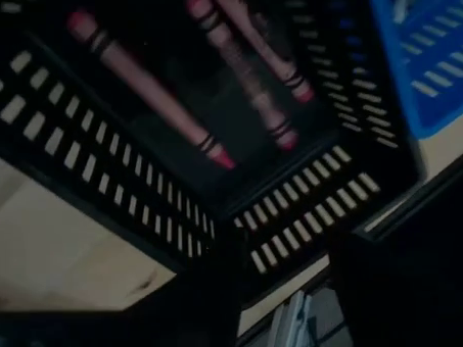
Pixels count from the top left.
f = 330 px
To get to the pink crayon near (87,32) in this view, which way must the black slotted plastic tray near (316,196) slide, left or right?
left
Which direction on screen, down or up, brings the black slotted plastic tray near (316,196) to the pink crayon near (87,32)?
up
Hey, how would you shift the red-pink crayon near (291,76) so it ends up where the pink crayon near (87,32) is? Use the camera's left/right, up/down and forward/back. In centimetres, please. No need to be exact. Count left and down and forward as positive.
8, 0, -4
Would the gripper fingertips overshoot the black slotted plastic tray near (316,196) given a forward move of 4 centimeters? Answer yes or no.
No
